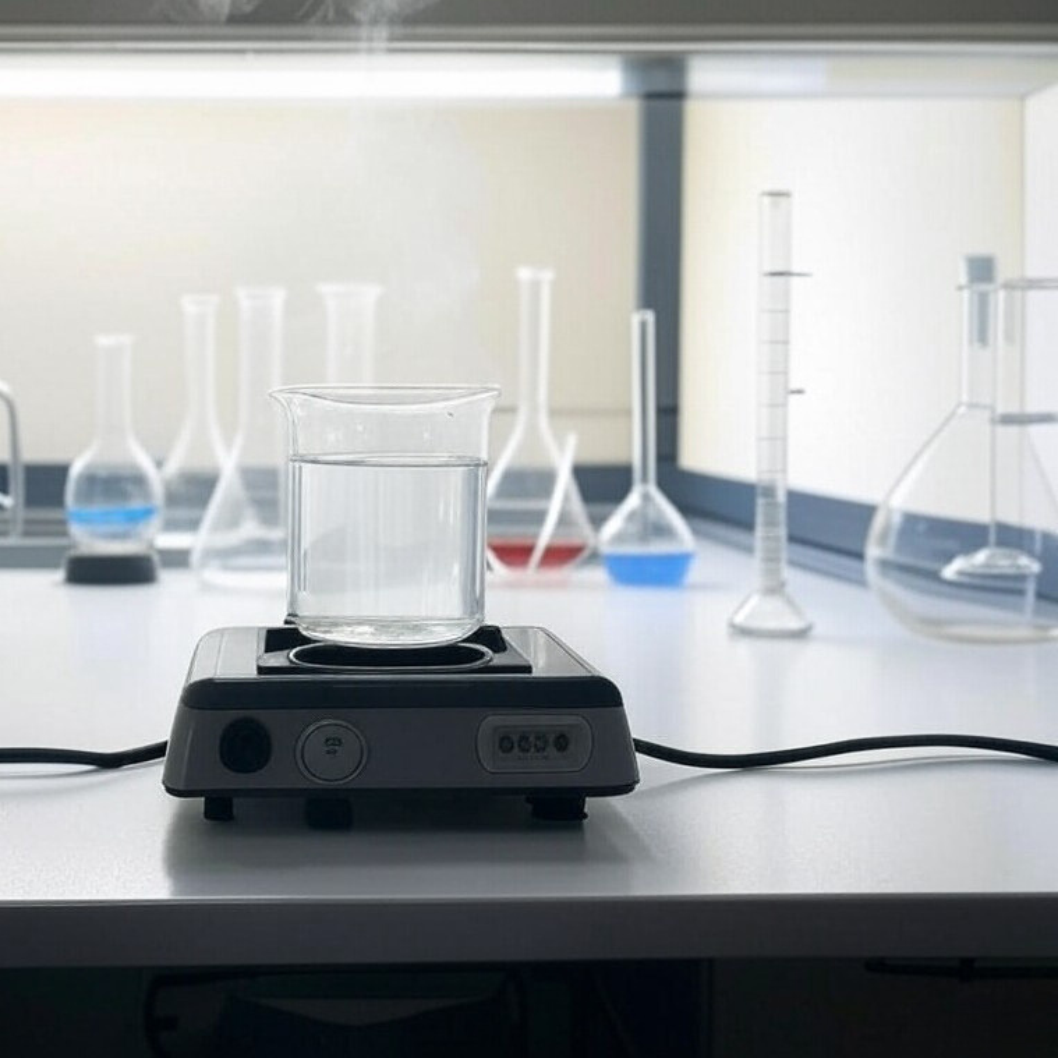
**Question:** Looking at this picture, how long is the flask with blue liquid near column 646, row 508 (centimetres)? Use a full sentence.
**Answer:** From one end to the other, the flask with blue liquid near column 646, row 508 is roughly 21.2 centimetres.

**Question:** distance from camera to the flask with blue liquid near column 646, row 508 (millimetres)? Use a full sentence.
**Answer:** Seen from the camera, the flask with blue liquid near column 646, row 508 lies at a depth of 2014 millimetres.

